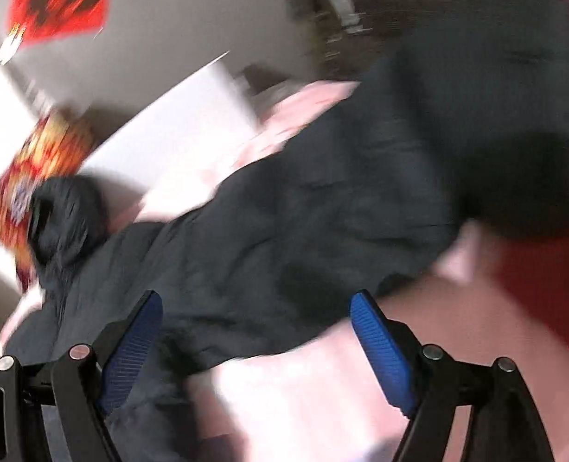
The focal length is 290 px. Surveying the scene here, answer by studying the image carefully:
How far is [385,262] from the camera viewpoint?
148 millimetres

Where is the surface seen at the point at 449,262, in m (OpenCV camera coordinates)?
(0.096, 0.019, 0.145)

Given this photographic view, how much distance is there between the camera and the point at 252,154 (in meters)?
0.38

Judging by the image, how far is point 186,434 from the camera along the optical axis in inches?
5.00

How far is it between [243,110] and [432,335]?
0.38 meters

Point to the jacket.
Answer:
(305, 237)

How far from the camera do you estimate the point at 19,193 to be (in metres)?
0.43

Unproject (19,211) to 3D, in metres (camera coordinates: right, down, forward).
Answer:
(-0.615, -0.040, 0.452)

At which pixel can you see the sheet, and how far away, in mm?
[305,418], 125 mm

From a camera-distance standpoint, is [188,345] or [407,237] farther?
[188,345]

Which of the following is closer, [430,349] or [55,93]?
[430,349]

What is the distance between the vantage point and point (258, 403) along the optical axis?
0.14 metres

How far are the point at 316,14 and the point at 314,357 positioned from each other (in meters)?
0.63

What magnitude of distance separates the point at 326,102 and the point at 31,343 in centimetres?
57.2

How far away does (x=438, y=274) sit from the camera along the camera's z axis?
14.4 cm

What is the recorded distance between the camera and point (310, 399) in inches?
5.17

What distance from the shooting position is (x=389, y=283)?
0.490ft

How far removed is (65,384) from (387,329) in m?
0.10

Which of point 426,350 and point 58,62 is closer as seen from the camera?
point 426,350
